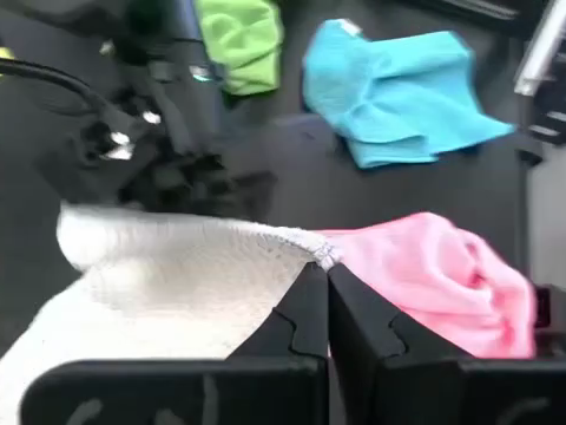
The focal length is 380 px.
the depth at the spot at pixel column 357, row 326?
Approximately 2.7 inches.

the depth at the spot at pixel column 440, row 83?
Approximately 18.7 inches.

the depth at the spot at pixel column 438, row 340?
Approximately 2.5 inches.

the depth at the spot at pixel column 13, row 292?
Approximately 13.4 inches.

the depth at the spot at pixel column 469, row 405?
Approximately 1.4 inches.

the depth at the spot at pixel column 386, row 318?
Approximately 2.8 inches.

